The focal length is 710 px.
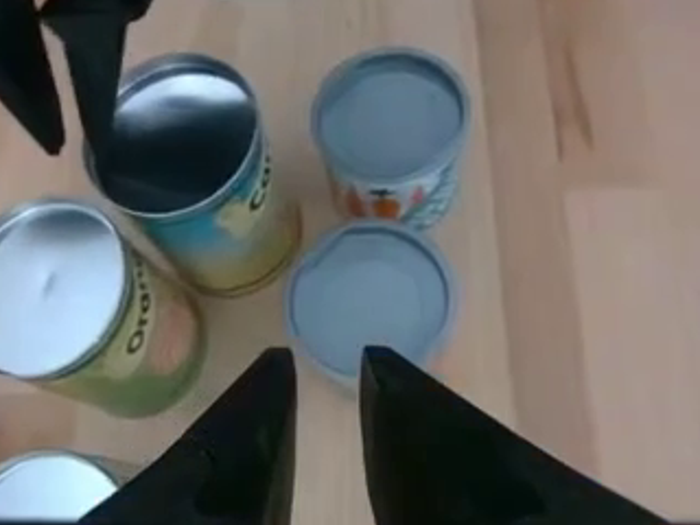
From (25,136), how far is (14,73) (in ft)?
0.775

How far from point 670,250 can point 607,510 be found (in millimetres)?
334

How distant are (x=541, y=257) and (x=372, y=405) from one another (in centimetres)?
29.3

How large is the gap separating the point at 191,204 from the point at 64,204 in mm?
50

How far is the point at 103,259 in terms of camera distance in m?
0.243

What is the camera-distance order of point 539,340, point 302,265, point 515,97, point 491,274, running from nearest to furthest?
1. point 302,265
2. point 491,274
3. point 539,340
4. point 515,97

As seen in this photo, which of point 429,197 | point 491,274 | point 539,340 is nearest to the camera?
point 429,197

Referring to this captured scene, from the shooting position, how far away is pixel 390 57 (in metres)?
0.304

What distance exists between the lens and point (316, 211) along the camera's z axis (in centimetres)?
34.4

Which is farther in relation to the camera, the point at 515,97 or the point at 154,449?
the point at 515,97

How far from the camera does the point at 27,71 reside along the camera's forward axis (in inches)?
8.79

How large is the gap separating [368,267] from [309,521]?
0.110 metres

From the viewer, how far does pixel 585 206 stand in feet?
1.245

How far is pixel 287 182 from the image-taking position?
1.149ft

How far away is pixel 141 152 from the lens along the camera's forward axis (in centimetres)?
25.2

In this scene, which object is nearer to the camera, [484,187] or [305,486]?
[305,486]

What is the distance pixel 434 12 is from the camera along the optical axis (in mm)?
377

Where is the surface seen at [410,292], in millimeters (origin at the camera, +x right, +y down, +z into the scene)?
(22, 11, 274)

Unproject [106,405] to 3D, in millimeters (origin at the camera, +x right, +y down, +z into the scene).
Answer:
(-104, 61, 291)

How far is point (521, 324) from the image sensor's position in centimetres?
36.2

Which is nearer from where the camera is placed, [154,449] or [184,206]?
[184,206]

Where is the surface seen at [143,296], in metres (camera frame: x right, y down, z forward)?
(-0.075, 0.012, 0.251)

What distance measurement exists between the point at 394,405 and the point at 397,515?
1.4cm
